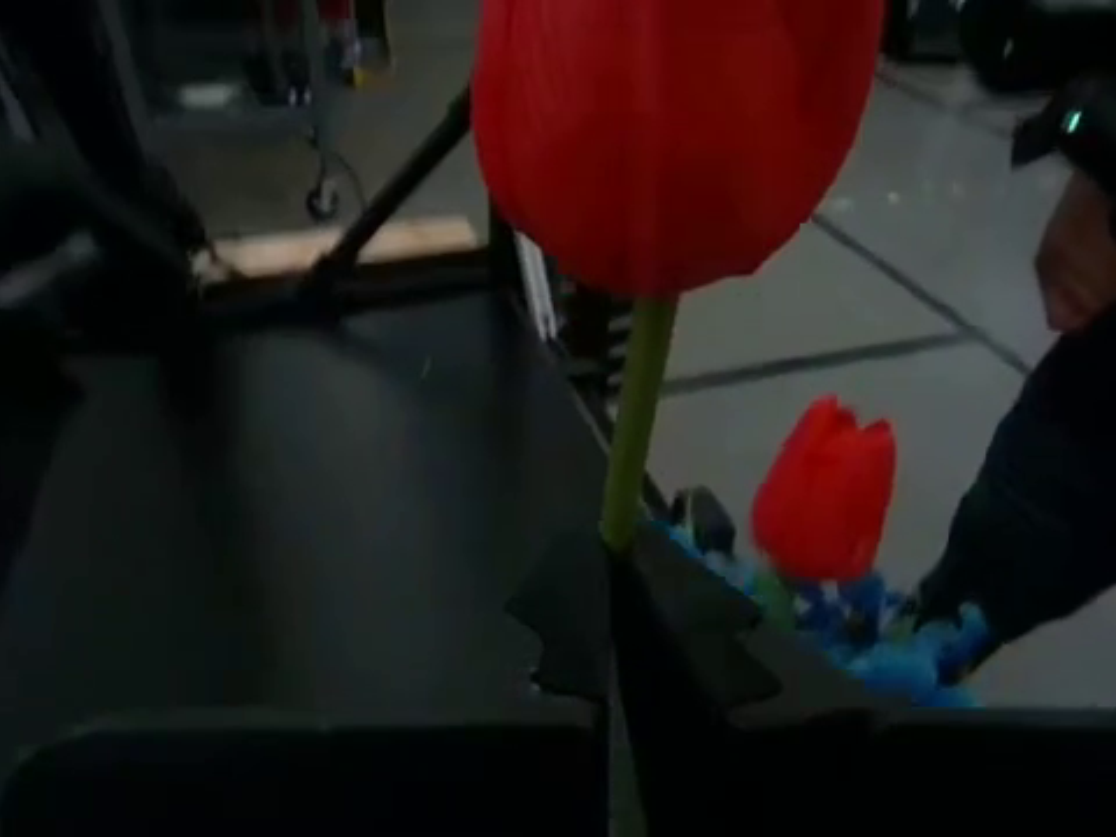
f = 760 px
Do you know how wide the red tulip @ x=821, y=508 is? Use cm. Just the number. 2.9
